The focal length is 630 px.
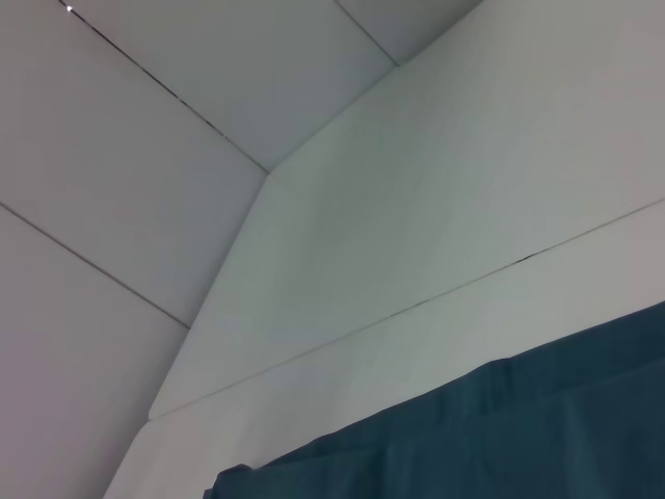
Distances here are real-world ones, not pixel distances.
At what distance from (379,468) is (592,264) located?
0.676 feet

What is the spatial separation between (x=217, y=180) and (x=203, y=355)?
0.434 m

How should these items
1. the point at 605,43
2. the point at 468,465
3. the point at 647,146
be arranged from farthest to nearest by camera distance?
the point at 605,43 → the point at 647,146 → the point at 468,465

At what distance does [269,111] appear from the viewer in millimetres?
1215

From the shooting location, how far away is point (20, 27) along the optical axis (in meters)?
1.103

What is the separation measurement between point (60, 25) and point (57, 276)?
46.6cm

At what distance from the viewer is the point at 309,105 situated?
118.1 cm

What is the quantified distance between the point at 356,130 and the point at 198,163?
1.214ft

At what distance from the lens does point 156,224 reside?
1.164 m

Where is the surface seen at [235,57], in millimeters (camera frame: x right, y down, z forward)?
(-186, -350, 1140)

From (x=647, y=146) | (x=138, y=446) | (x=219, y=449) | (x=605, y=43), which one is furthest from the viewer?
(x=138, y=446)

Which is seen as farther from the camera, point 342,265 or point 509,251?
point 342,265

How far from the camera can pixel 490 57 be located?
2.607 ft

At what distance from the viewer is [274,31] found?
3.542ft

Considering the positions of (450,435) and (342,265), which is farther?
(342,265)

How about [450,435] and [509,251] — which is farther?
[509,251]

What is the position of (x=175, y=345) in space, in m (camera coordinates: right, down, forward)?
(-0.289, 0.166, 1.117)

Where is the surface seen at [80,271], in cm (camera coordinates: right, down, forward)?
(-43.0, 3.3, 105.7)

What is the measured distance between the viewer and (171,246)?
3.841 feet

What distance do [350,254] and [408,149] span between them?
0.168 m

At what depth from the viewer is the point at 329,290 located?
73.9 cm

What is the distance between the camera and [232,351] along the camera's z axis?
34.21 inches

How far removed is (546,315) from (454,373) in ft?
0.267
